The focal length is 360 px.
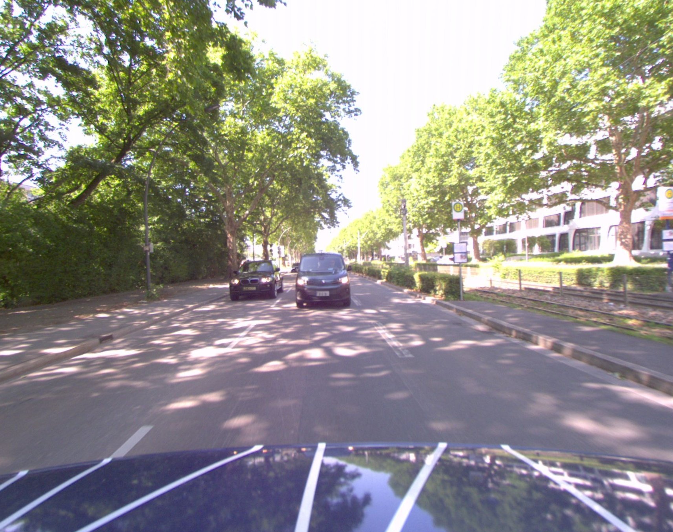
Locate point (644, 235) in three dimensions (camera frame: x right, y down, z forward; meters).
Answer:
(33.16, -3.27, 40.03)

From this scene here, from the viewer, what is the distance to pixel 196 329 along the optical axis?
9.20m

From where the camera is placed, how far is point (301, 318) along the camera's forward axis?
10.2 m

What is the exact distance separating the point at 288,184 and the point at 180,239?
14705 millimetres

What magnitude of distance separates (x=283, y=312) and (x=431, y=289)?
6080mm

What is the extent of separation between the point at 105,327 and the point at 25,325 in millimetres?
2714

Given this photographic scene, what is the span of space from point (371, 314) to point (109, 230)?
48.9ft

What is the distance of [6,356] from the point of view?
6.37 meters

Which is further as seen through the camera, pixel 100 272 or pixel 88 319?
pixel 100 272

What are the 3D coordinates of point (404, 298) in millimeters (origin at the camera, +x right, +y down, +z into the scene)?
(2729, 1330, 14642)

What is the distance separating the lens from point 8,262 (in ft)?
39.6

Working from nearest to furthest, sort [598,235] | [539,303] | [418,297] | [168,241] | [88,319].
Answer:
1. [88,319]
2. [539,303]
3. [418,297]
4. [168,241]
5. [598,235]

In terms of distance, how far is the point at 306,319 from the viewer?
10.0 metres

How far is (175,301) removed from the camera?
1542 centimetres

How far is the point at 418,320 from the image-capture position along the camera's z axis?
9.57m

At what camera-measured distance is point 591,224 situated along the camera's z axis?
4709 centimetres

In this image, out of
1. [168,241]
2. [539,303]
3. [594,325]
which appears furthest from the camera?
[168,241]

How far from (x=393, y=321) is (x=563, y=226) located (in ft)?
208

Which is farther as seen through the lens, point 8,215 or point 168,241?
point 168,241

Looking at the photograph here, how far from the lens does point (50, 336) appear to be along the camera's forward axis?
813cm

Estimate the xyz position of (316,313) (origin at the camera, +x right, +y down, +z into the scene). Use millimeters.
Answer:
(-653, 1475, 11157)

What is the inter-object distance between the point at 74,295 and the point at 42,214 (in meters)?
3.67

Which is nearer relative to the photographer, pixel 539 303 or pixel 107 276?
pixel 539 303
